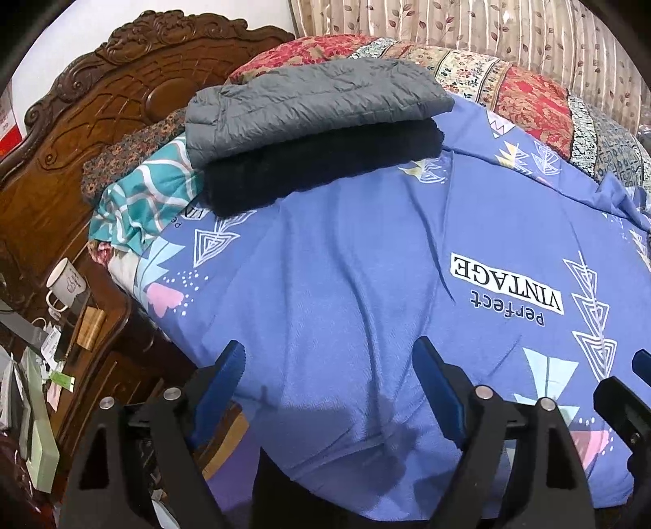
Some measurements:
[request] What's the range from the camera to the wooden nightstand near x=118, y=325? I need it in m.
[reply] The depth is 0.314 m.
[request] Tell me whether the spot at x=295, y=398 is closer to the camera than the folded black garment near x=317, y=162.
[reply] yep
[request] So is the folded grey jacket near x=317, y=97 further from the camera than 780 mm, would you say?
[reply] nope
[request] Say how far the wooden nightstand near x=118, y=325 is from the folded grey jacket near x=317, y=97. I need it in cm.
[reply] 50.0 cm or so.
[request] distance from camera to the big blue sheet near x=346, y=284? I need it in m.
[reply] I'd estimate 0.263 m.
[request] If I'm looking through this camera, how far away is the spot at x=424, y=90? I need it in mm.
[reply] Its depth is about 327 mm.
